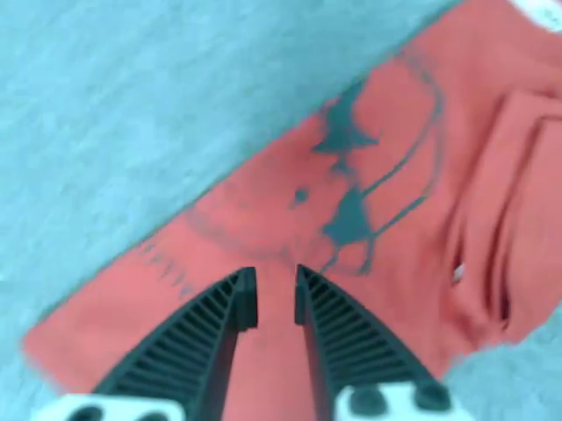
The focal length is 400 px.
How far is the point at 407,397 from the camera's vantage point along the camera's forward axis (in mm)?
74

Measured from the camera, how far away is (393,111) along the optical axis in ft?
0.650

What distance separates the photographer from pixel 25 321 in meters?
0.209

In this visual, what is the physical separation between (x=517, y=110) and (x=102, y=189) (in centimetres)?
21.2

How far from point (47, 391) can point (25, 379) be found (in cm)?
1.4

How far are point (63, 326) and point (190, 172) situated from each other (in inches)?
4.12

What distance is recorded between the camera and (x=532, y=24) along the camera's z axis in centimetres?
19.2

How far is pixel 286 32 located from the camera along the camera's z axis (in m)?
0.203

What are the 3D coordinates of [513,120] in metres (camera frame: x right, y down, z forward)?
(0.113, -0.044, 0.193)

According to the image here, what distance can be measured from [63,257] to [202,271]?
7.4cm

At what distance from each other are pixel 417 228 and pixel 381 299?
0.130 ft

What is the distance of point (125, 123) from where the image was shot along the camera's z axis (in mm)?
208

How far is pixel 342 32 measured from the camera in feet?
0.657

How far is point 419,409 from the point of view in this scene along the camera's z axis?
0.072m

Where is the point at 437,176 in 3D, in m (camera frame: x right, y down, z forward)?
(0.078, -0.017, 0.197)

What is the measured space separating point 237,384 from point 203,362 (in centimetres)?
12.7

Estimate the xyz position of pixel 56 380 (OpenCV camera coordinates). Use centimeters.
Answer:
(-11.7, 8.8, 20.8)

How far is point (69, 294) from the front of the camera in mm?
208
